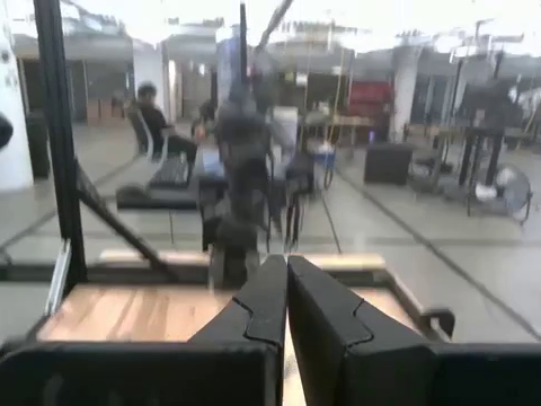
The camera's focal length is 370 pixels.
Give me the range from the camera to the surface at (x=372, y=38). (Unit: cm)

Looks like 409.7 cm.

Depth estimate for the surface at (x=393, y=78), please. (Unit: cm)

Around 423.9 cm.

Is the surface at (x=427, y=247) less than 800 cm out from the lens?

Yep

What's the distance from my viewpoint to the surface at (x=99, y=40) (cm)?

Around 328.8 cm.

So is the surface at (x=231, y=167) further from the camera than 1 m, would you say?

Nope

